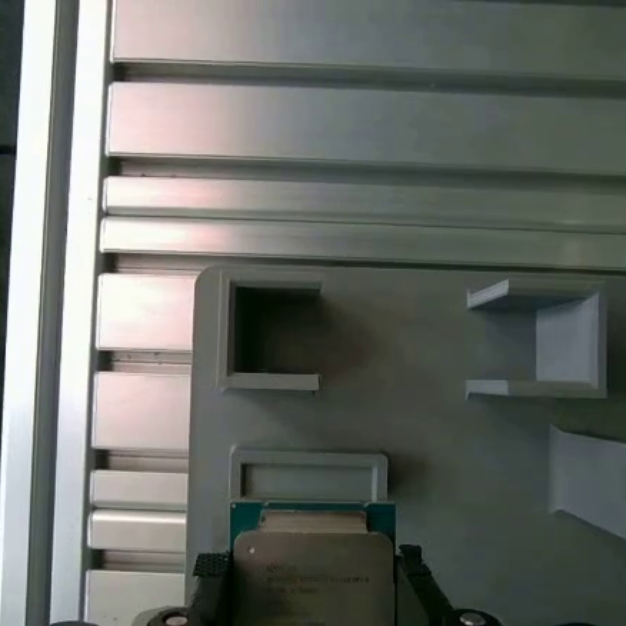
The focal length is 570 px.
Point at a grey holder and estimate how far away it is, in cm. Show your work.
Position in the image: (568, 315)
Opposite edges: (535, 279), (535, 396)
Size in the image = 396 - 279 = 117 px
Real size ≈ 3.8 cm
Depth = focal length · real size / size in the image = 570 · 3.8 / 117 = 18.5 cm
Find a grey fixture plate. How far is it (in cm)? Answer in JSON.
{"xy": [392, 339], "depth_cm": 22.3}
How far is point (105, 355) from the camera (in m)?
0.23
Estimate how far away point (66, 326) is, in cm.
23.0
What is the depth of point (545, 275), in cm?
22.8
